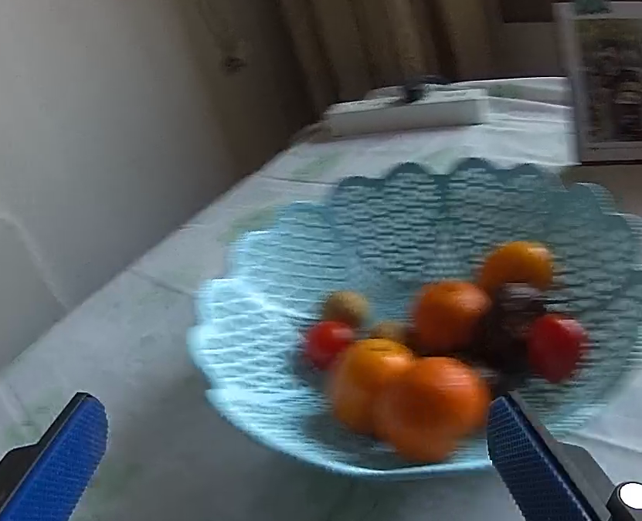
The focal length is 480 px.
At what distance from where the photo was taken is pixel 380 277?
0.954 ft

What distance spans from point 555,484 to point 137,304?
1.089 ft

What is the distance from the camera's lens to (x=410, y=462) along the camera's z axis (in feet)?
0.520

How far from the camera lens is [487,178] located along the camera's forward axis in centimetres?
27.8

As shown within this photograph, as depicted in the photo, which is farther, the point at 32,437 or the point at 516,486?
the point at 32,437

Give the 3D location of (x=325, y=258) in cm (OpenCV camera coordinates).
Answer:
(0.3, -0.1, 29.1)

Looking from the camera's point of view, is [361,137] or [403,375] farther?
[361,137]

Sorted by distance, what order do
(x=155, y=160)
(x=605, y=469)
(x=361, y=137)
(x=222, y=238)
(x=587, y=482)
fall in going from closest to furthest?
(x=587, y=482) < (x=605, y=469) < (x=222, y=238) < (x=361, y=137) < (x=155, y=160)

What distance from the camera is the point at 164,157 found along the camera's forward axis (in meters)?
0.732

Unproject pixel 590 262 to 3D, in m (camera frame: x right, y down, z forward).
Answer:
(0.138, 0.000, 0.215)

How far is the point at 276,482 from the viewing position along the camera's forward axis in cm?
19.4

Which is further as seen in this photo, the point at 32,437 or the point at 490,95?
the point at 490,95

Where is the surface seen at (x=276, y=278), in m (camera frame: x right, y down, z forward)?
(-0.025, 0.010, 0.272)

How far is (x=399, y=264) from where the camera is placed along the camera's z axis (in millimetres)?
293

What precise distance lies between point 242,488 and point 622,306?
0.187 metres

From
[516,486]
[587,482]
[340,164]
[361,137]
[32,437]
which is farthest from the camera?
[361,137]

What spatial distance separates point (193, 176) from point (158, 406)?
59.0 cm

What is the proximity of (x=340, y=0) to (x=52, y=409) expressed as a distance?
78.1 cm

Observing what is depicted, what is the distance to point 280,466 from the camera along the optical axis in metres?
0.201

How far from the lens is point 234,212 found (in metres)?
0.446

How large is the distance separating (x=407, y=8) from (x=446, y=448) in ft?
2.430

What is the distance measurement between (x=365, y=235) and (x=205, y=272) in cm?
13.7

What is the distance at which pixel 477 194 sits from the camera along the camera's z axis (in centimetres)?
28.3
